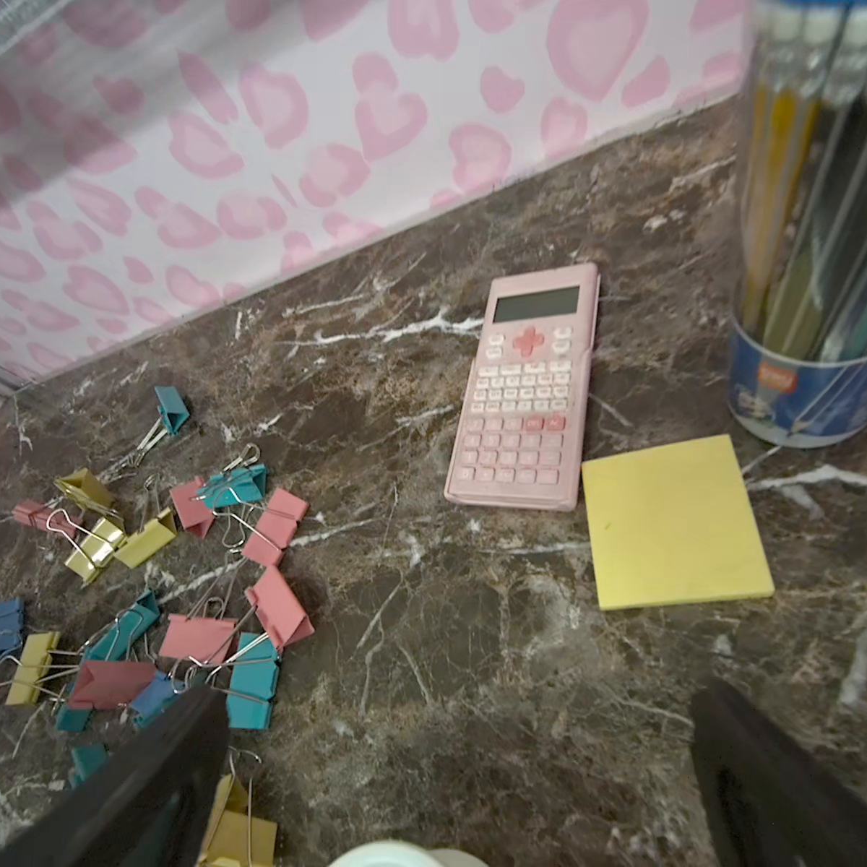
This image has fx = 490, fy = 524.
relative to the yellow clip at 145,543, is the pink clip at 279,612 left or right in the picture?
A: right
B: left
A
As seen in the frame, should the pink calculator at 516,459 be carried up or down to reach the pink clip at 279,612?
A: up
B: down
B
Which horizontal direction does the yellow clip at 145,543 take toward the pink calculator at 516,459 in this image, right or left?
A: left
B: right
B
Is the gripper's fingertip position short of the pink calculator at 516,459 after moving 0.1 m forward?
A: Yes
B: No
A
